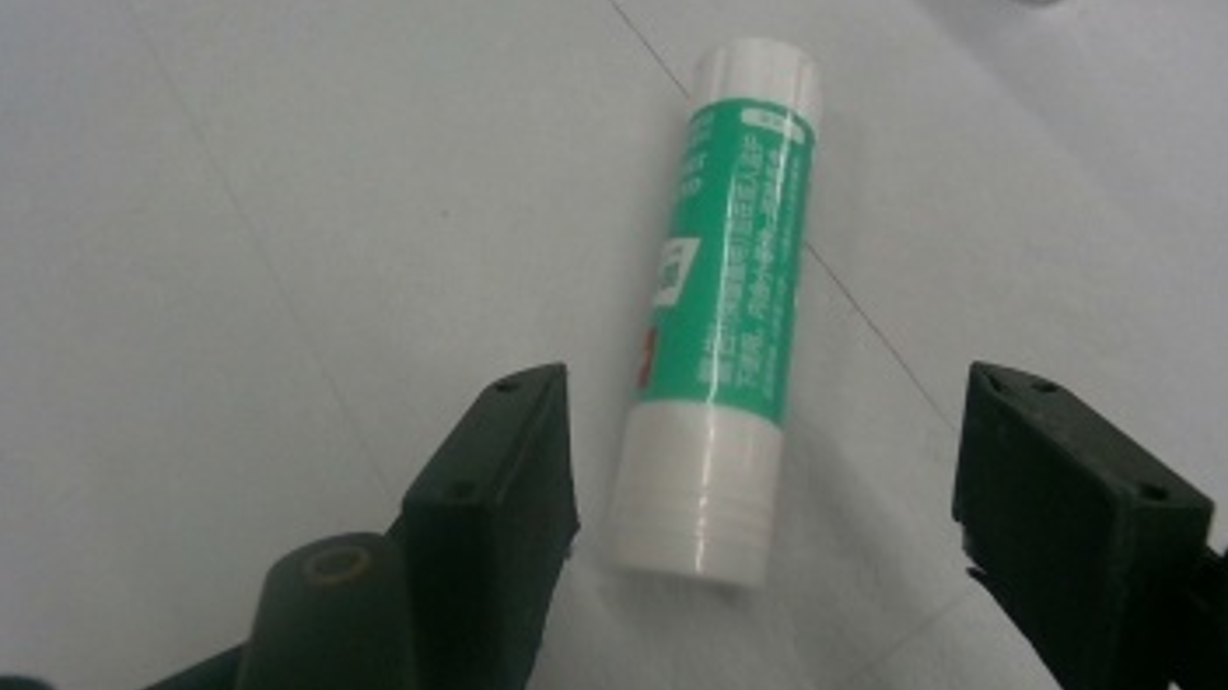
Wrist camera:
The true width of the glue stick is 2.3 centimeters.
